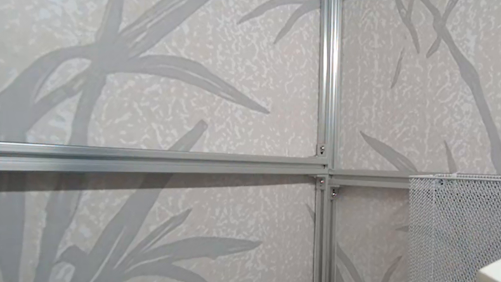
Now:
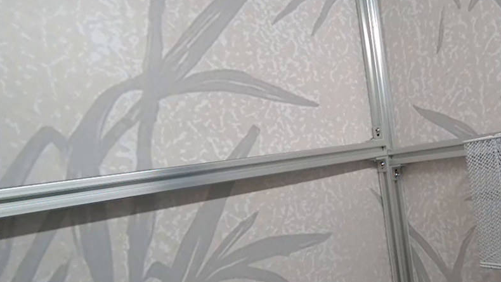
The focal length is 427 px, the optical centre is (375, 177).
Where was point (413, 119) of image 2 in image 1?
[358, 144]
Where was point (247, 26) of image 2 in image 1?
[212, 19]
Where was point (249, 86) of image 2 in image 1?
[204, 79]
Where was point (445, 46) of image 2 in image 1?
[400, 83]
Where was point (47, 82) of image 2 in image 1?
out of view
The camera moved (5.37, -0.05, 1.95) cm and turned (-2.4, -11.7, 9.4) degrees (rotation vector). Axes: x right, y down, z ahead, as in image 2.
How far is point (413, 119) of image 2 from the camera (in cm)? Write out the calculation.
Match in image 1: (358, 144)
Lens distortion: small
Corrected for the turn = (358, 144) rotated by (2.4, 11.7, -9.4) degrees = (439, 122)
Parallax in x = 439 − 413 = 26 px
Pixels from centre = 439 − 375 = 64 px
Depth = (focal length × move right − pixels from centre × move ahead) / parallax = (427 × 5.37 − 64 × 1.95) / 26 = (2292.99 − 124.8) / 26 = 2168.19 / 26 = 83.4 cm
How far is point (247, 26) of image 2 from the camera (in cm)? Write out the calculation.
Match in image 1: (212, 19)
Lens distortion: small, but non-square pixels can throw off triangulation
Estimated depth ≈ 70.8 cm
